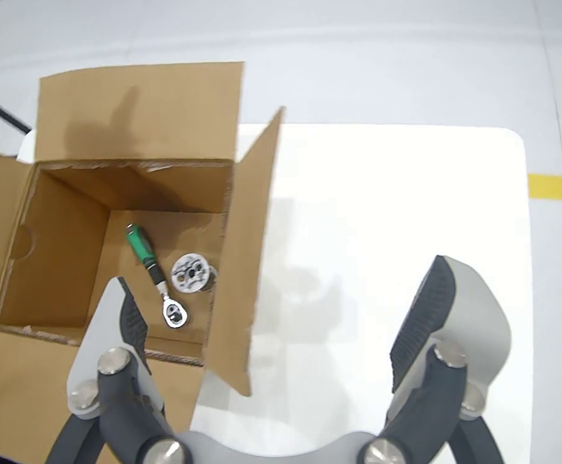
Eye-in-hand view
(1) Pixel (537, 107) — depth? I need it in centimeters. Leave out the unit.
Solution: 114
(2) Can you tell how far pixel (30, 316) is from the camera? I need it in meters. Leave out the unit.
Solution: 0.41
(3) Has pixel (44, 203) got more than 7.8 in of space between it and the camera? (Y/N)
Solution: Y.
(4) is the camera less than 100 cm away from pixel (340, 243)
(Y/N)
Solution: Y.
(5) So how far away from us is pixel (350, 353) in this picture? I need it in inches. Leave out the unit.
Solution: 17
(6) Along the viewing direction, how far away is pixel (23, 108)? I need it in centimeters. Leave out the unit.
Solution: 161
